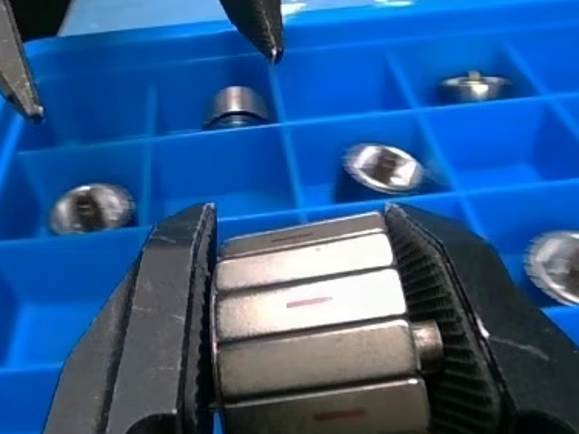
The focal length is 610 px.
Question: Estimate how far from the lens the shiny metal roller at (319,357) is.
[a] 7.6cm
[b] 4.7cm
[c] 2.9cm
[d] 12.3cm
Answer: [a] 7.6cm

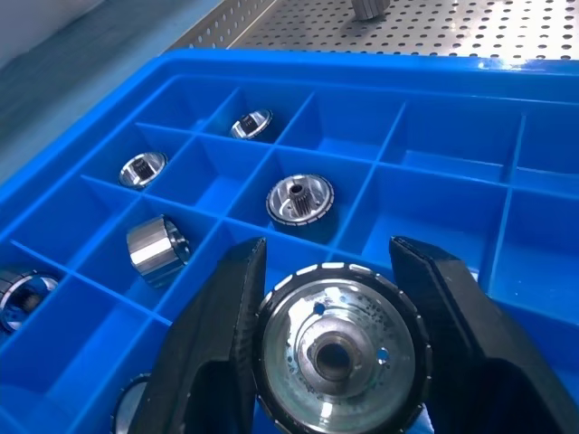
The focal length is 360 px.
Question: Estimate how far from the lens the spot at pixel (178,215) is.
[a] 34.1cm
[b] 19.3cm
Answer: [b] 19.3cm

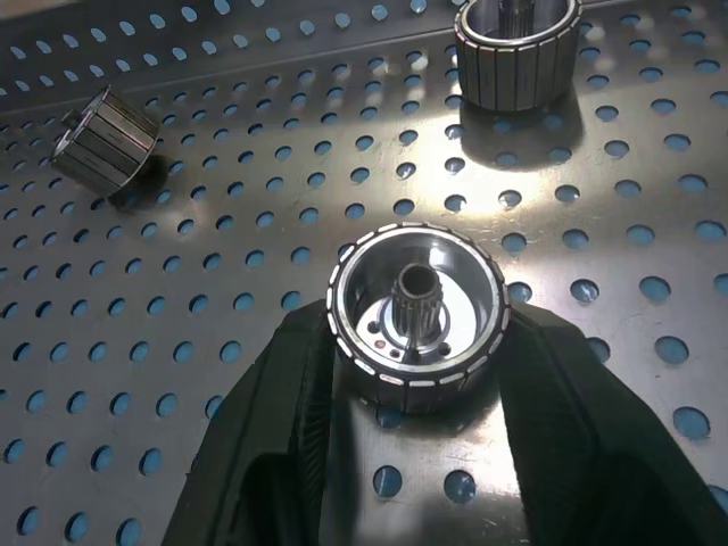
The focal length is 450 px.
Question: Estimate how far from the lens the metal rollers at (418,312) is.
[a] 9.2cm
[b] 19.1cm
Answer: [a] 9.2cm

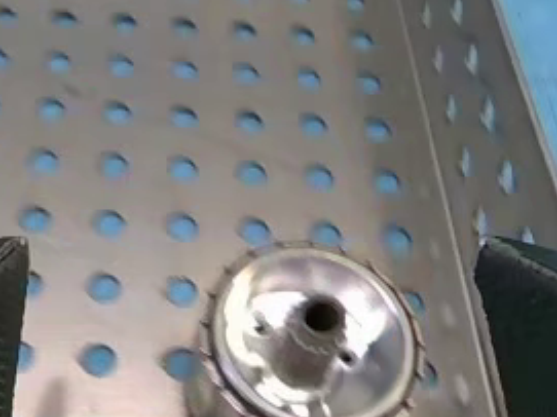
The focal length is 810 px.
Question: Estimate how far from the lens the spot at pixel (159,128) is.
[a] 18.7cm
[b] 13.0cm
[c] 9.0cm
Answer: [a] 18.7cm

